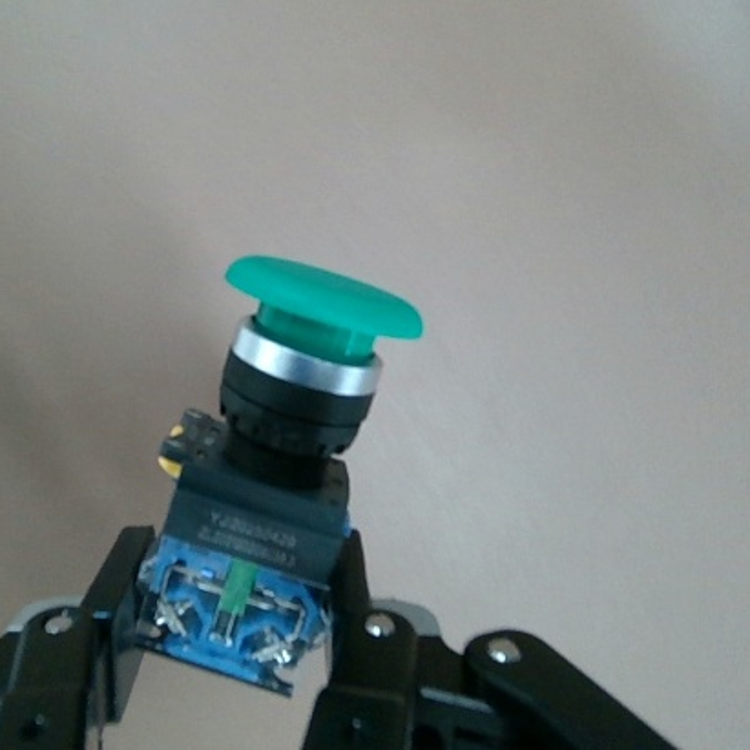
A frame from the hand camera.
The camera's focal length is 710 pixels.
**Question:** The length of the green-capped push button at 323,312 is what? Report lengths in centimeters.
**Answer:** Maybe 3.3 centimeters.

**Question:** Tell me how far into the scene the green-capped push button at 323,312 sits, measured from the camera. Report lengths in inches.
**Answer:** That's 4.9 inches.

